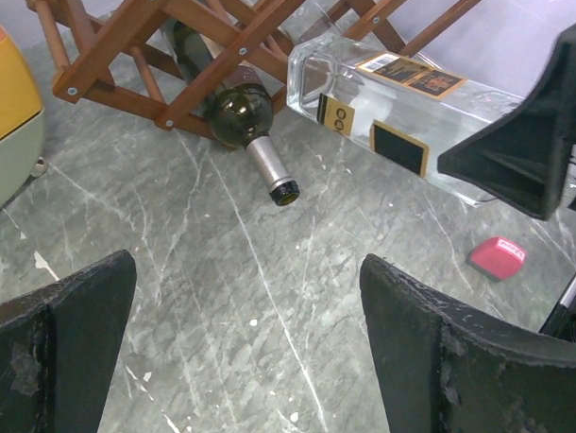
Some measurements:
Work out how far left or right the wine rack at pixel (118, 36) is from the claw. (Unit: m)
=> 0.106 m left
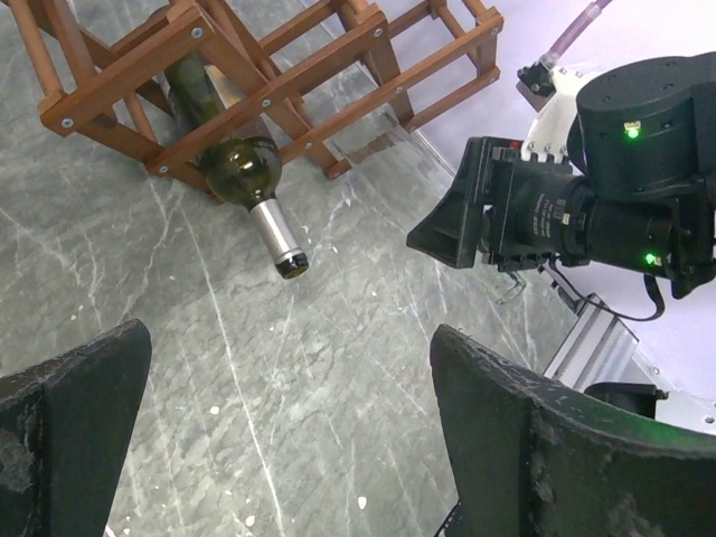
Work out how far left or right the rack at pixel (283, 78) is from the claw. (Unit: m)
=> 0.017 m left
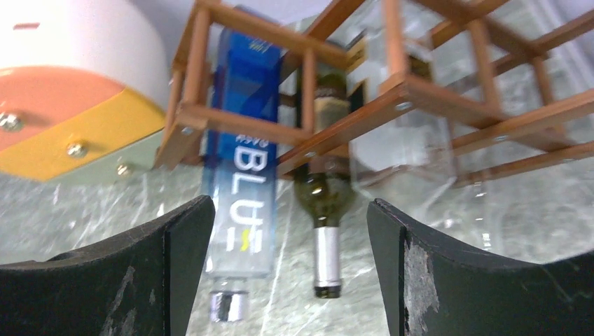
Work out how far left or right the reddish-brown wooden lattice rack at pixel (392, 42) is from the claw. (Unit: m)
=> 0.067 m right
